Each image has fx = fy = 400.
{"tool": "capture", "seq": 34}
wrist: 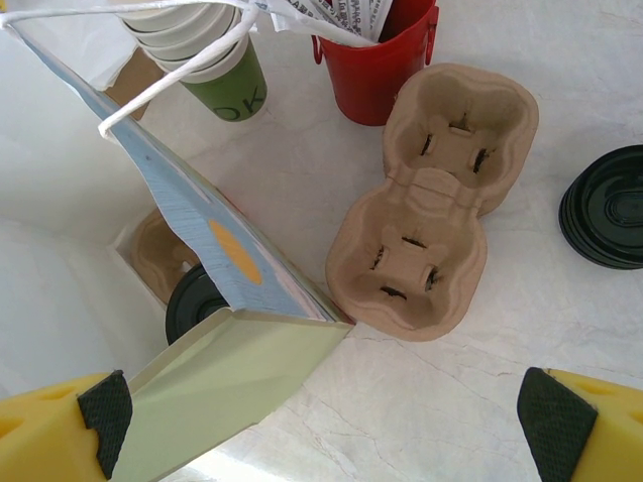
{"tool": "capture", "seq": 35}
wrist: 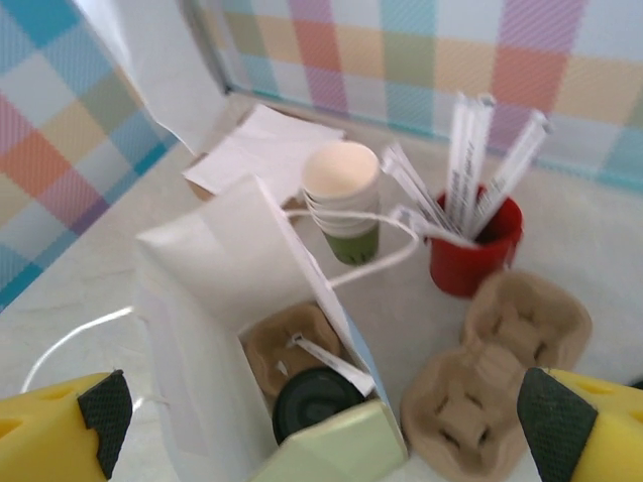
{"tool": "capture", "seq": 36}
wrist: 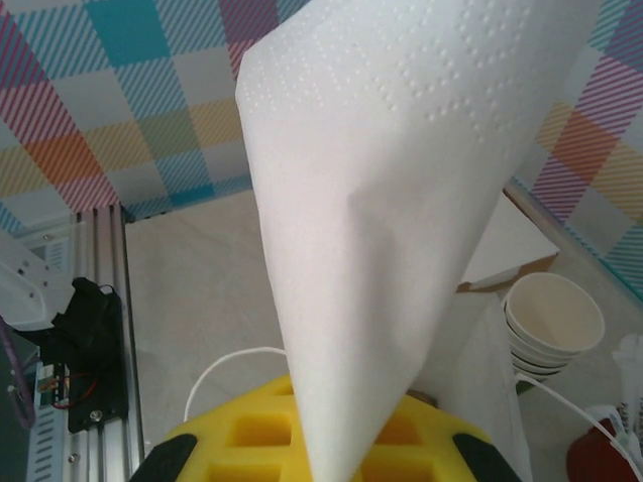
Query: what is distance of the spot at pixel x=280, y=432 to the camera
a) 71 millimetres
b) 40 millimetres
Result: a
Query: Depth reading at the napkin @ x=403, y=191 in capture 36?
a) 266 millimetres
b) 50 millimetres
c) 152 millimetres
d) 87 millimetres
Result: b
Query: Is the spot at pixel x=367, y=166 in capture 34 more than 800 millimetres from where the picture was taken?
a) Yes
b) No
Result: b
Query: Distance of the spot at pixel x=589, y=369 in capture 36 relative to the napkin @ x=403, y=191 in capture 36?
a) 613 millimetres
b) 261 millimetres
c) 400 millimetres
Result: a
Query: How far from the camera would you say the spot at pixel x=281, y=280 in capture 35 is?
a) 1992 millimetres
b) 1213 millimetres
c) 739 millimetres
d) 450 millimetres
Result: d
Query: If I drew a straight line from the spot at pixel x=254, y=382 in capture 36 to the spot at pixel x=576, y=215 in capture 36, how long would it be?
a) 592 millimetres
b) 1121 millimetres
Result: a
